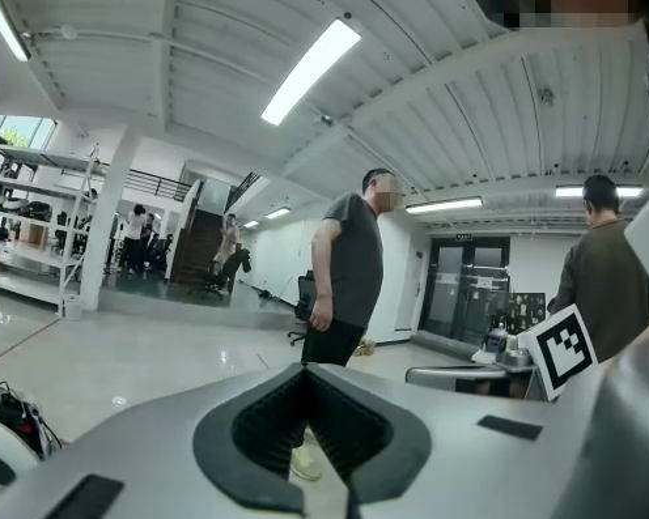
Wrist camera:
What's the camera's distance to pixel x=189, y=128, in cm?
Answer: It's about 222.8 cm away.
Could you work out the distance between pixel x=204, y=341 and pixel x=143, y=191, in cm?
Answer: My estimate is 750.8 cm.
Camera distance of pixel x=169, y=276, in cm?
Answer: About 353.8 cm from the camera.
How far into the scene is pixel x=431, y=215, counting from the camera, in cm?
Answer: It's roughly 391.3 cm from the lens.
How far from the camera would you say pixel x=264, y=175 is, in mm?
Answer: It's about 3142 mm away.
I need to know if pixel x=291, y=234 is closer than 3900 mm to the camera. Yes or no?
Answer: no
